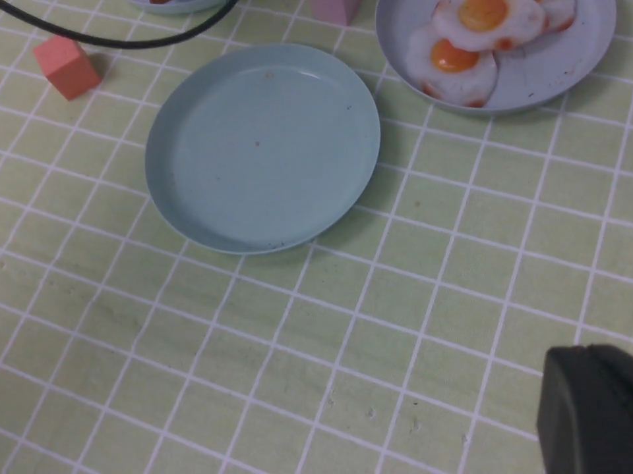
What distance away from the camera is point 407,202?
44.6cm

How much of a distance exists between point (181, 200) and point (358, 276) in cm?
15.6

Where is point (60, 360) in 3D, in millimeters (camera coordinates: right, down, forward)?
(-186, 91, 447)

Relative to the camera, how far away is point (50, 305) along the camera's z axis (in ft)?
1.533

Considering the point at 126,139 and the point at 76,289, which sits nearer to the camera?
the point at 76,289

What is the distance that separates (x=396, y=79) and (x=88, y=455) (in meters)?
0.364

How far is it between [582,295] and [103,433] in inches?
13.37

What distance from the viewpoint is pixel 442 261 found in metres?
0.422

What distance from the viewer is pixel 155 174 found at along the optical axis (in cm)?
48.1

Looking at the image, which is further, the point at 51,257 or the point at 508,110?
the point at 51,257

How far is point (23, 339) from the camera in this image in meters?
0.460

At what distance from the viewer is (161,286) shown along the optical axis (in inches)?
17.93

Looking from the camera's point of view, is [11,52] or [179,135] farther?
[11,52]

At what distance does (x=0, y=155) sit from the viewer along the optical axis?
21.12 inches

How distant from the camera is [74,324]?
45.7cm

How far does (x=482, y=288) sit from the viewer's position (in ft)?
1.341

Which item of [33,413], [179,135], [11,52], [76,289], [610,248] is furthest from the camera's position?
[11,52]

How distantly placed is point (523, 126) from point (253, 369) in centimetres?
27.1

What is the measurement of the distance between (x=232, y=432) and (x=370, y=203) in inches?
7.52

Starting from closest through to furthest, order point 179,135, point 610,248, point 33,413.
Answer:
point 610,248 < point 33,413 < point 179,135

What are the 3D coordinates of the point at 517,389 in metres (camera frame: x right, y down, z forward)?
(0.129, 0.098, 0.378)

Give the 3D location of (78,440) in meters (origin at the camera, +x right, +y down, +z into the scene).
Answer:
(-0.163, 0.140, 0.421)

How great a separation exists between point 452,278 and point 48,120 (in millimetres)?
378
